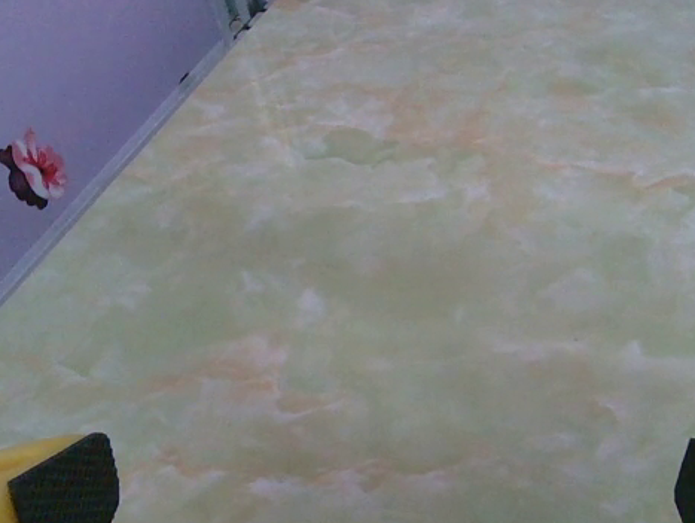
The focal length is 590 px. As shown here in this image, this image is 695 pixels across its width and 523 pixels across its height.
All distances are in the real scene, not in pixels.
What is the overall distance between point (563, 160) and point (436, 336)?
11.0 cm

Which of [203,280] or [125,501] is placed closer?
[125,501]

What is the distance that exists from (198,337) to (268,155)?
11.0 centimetres

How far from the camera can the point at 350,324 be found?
0.21 m

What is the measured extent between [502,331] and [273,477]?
0.09m

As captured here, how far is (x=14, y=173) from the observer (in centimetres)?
32.9

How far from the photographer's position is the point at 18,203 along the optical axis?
33.2cm

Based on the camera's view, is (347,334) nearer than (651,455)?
No

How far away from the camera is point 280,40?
1.255 feet

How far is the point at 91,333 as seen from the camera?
0.23m

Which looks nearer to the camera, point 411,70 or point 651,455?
point 651,455

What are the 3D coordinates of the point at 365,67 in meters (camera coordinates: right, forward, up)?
(0.011, 0.340, 0.114)

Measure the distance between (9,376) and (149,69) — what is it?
251 mm

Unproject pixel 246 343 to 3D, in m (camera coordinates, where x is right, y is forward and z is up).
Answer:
(-0.037, 0.217, -0.030)

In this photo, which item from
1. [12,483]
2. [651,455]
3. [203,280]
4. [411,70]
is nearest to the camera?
[12,483]

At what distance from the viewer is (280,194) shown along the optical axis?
273 mm

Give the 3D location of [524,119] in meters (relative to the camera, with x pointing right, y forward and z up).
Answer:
(0.087, 0.280, 0.069)

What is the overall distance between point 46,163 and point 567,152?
0.29 meters

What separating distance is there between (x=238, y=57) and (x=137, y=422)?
252 millimetres

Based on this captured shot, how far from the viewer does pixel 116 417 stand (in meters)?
0.21

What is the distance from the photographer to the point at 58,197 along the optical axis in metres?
0.35

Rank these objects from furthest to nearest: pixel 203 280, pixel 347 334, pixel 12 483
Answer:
pixel 203 280 → pixel 347 334 → pixel 12 483

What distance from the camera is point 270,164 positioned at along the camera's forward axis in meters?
0.29
